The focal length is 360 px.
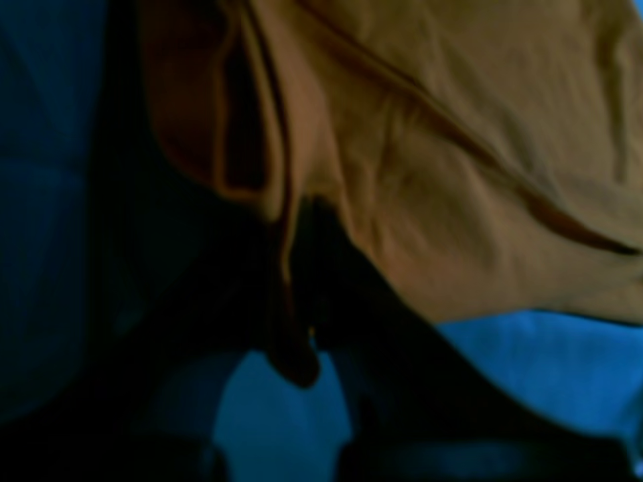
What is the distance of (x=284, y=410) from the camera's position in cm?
12.8

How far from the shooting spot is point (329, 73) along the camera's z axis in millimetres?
129

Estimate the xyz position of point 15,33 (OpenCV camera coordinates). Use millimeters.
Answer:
(-69, -47, 76)

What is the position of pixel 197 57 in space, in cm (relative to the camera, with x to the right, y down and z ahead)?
(-3.3, -4.9, 9.5)

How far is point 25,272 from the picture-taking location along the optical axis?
0.263 ft

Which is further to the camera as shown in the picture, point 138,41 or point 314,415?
point 314,415

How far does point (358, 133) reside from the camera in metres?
0.139

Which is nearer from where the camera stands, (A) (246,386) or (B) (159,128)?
(B) (159,128)

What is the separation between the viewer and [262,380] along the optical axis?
121 mm

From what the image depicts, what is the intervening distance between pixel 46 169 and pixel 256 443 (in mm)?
105

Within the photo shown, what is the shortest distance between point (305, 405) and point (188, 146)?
0.097m

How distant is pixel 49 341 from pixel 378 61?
137mm

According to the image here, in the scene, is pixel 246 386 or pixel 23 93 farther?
pixel 246 386

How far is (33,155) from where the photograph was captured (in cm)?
7.9

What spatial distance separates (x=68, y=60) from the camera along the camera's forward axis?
82 mm

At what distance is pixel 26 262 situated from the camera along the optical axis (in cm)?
8.0
